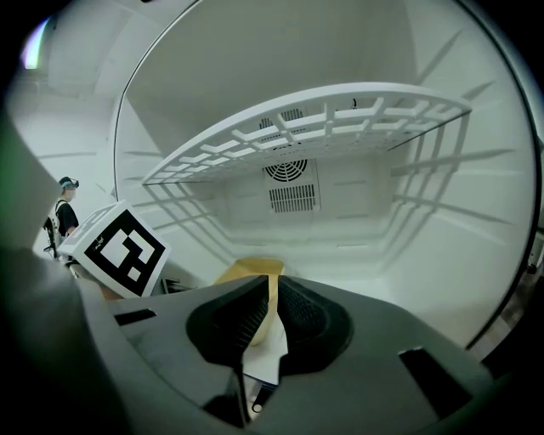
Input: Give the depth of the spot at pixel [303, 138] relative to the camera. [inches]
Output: 4.4 in
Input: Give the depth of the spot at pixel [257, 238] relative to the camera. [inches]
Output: 11.8 in
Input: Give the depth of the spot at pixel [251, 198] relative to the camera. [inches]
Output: 11.0 in
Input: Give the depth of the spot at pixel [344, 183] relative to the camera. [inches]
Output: 8.3 in
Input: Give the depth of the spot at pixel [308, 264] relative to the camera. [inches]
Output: 10.7 in
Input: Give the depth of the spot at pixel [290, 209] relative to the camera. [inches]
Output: 10.1 in
